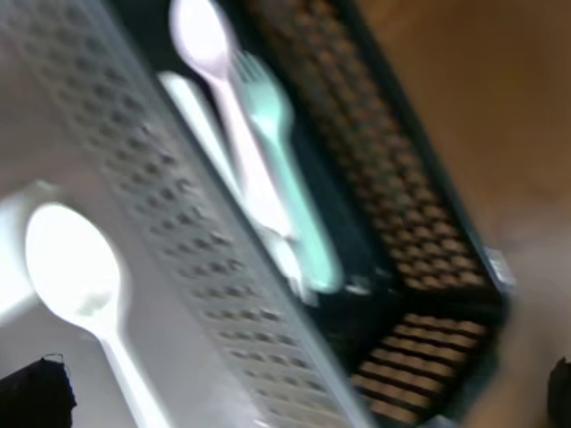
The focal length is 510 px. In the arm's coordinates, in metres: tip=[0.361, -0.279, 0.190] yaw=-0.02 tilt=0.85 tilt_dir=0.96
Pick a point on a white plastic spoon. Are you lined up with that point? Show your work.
White plastic spoon: at (74, 268)
Spot straight below the gripper: (92, 343)
Offset right in the picture ~ -0.014 m
Offset up in the picture ~ 0.036 m
Picture right, in the arm's axes = (cos(yaw), sin(yaw)) = (cos(-0.02), sin(-0.02)) = (1.000, -0.020)
Picture up, in the arm's axes = (-sin(yaw), cos(yaw)) = (0.020, 1.000)
Move = offset right * picture right + offset up * picture up = -0.014 * (1.000, -0.020) + 0.036 * (0.020, 1.000) = (-0.013, 0.036) m
Goal = tip + move = (0.361, -0.279) + (-0.013, 0.036) = (0.348, -0.243) m
Length of the move = sqrt((-0.013)**2 + 0.036**2) = 0.038 m
Lined up (within 0.02 m)? 0.038 >= 0.02, so no
